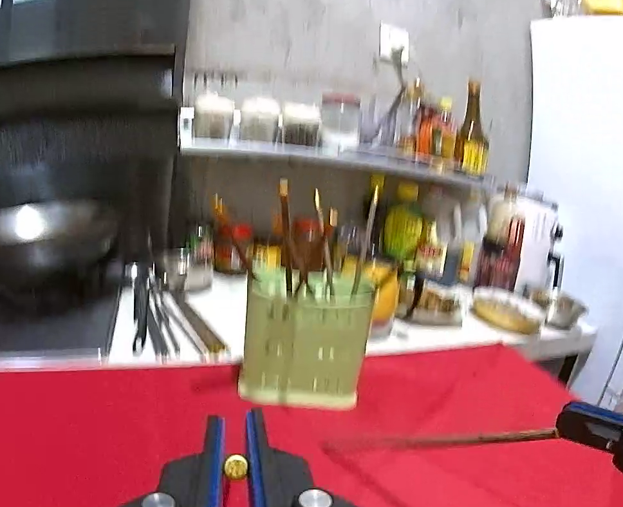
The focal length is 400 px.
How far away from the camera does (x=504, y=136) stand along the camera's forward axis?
3.740ft

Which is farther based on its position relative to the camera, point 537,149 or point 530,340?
point 537,149

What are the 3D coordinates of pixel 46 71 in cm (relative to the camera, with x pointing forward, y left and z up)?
(63.5, 51.3, 41.5)

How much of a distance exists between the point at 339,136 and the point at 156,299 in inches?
20.11

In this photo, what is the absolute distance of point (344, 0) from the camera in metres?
0.863

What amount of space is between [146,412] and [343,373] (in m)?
0.220

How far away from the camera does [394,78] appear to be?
963mm

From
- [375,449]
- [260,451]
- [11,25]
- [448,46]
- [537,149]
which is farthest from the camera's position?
[537,149]

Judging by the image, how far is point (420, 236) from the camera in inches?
39.87

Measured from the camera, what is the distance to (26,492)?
0.715 feet

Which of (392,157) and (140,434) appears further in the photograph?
(392,157)

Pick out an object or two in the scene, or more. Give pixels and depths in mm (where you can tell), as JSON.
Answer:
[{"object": "dark wooden chopstick", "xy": [235, 468]}, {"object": "wok", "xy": [38, 232]}, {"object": "red cloth", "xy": [26, 477], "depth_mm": 232}, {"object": "white fridge", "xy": [598, 187]}, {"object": "white counter", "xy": [219, 316], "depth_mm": 650}, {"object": "pale green perforated holder", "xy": [306, 348], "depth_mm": 416}]

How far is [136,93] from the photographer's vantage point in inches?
28.51

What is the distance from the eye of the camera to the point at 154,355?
488 mm

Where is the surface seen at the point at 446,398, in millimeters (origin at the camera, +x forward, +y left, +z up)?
(478, -185, -179)

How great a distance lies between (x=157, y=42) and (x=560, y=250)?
3.777 ft

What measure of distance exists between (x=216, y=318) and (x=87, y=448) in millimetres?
362

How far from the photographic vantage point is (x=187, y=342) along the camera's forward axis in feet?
1.769
